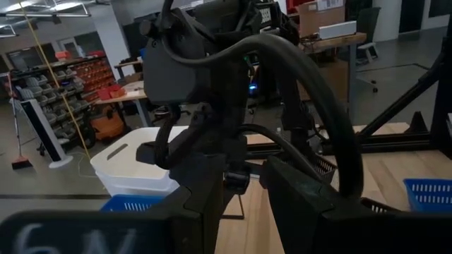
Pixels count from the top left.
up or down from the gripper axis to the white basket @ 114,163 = down
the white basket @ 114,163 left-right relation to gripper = left
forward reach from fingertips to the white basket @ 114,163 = 27.8 centimetres
